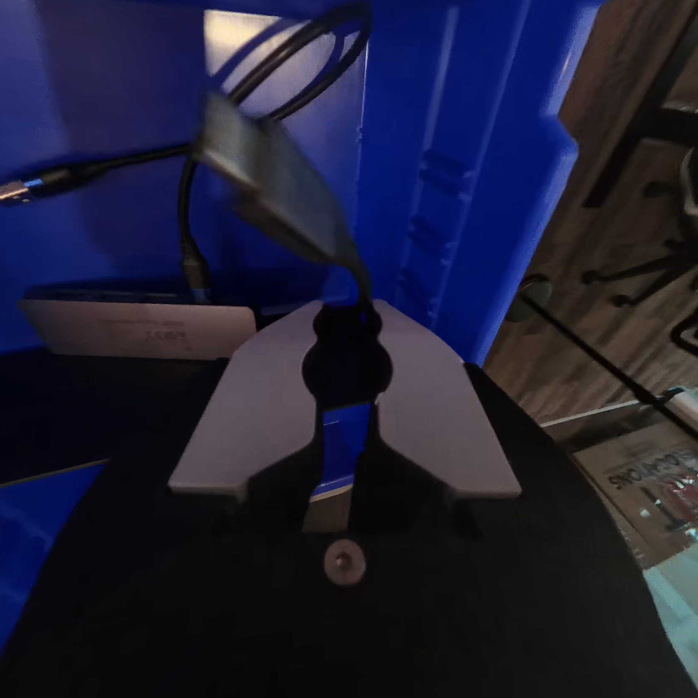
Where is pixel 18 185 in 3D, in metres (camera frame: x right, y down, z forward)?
(-0.118, -0.059, 0.116)

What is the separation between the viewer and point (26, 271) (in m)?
0.143

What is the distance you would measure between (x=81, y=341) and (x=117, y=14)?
5.01 inches

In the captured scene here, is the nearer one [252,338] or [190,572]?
[190,572]

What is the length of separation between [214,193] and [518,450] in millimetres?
152

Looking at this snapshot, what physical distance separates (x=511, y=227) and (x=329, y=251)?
0.170ft

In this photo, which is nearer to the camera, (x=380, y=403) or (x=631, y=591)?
(x=631, y=591)

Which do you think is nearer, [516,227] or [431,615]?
[431,615]

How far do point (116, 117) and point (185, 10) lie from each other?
0.143ft

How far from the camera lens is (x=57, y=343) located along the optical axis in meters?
0.157

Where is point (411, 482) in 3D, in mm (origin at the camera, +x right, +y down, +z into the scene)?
(12, 26, 69)

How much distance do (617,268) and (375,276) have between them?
1925 mm

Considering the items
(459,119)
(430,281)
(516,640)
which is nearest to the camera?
(516,640)

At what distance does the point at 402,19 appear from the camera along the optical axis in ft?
0.349

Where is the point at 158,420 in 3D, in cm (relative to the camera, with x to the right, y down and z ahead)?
(-4.2, 1.5, 7.6)

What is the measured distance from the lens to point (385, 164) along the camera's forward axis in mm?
139

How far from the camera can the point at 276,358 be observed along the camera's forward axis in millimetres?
94

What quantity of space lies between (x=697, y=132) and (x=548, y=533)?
4.746ft

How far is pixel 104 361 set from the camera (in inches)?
6.30

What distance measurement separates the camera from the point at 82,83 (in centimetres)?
10.9

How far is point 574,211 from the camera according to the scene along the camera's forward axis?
4.102 feet

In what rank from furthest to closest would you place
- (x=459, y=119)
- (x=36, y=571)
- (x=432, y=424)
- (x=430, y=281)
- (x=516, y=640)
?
1. (x=36, y=571)
2. (x=430, y=281)
3. (x=459, y=119)
4. (x=432, y=424)
5. (x=516, y=640)

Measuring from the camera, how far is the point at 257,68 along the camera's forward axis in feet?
0.364
